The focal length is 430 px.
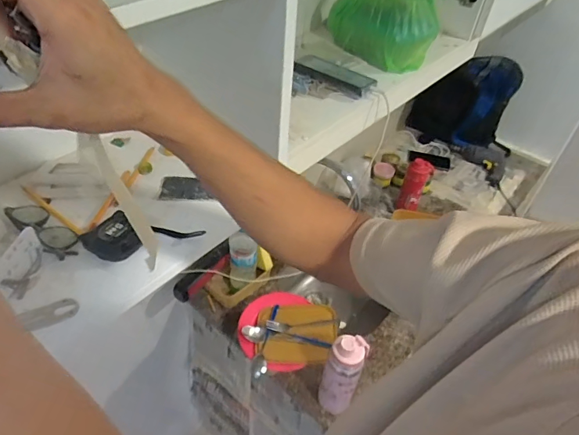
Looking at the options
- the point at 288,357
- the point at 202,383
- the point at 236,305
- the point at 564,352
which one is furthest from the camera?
the point at 202,383

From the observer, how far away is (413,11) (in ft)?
2.95

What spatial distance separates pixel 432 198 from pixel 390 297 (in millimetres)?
1416

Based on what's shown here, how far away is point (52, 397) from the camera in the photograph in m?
0.26

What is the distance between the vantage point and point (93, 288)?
0.55 m

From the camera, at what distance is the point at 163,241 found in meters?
0.61

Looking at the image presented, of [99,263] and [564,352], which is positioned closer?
[564,352]

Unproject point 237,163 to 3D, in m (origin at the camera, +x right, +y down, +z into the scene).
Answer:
(-0.043, -0.045, 0.352)

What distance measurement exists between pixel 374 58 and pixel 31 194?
76.0 cm

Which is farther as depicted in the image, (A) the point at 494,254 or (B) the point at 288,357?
(B) the point at 288,357

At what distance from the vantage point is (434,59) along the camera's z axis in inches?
40.64

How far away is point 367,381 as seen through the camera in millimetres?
1122

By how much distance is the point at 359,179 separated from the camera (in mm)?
1601

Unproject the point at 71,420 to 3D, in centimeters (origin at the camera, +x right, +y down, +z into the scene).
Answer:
(-13.4, 12.4, 26.5)

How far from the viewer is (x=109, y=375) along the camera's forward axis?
1.16 meters

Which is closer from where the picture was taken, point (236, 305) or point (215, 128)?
point (215, 128)

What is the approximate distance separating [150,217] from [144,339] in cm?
66.4

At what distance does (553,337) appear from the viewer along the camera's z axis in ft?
0.85

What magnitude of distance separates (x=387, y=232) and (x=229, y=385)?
124.5 cm

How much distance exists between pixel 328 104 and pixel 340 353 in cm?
50.6

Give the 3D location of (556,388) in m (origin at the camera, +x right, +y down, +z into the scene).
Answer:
(0.142, 0.091, 0.237)

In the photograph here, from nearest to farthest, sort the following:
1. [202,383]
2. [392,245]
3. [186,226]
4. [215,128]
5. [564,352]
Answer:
[564,352]
[215,128]
[392,245]
[186,226]
[202,383]

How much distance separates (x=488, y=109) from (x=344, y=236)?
166.1 centimetres
